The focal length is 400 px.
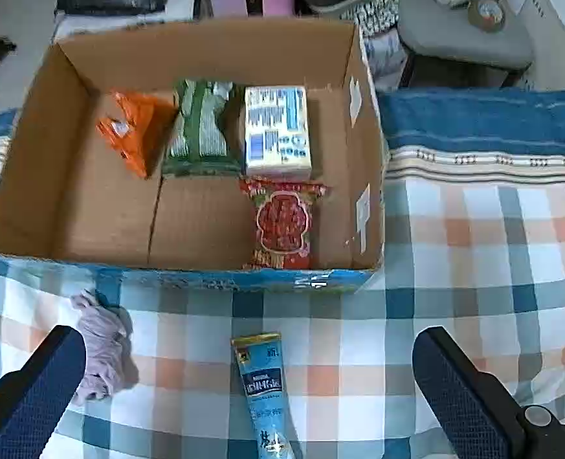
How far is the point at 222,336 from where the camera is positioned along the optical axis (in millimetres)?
356

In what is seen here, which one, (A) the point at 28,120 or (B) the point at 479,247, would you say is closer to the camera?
(A) the point at 28,120

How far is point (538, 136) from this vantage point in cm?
41.6

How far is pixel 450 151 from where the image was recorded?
41.6 cm

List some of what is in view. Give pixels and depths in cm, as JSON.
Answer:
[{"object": "blue stick sachet", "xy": [270, 424], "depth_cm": 31.6}, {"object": "cardboard box", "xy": [186, 275], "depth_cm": 28.3}, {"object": "lilac cloth", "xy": [102, 353], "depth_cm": 32.1}, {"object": "orange packet", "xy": [131, 129], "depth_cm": 36.9}, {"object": "checked tablecloth", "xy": [510, 268], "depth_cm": 36.9}]

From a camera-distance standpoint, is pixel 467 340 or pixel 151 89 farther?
pixel 151 89

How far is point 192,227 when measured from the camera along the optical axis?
389mm

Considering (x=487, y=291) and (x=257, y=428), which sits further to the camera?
(x=487, y=291)

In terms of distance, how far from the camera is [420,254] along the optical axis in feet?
1.24

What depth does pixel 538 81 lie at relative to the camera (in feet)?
2.86

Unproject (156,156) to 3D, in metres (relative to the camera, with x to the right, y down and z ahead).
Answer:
(-0.135, -0.079, 0.413)

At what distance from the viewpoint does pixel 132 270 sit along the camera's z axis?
266 millimetres

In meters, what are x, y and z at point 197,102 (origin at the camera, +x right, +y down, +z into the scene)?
(-0.086, -0.129, 0.386)

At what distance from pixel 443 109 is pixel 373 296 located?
9.54 inches

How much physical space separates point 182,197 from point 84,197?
4.45 inches

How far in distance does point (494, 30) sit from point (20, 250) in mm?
1122

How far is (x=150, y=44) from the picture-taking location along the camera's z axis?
1.216ft

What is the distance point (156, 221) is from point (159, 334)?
11.4cm
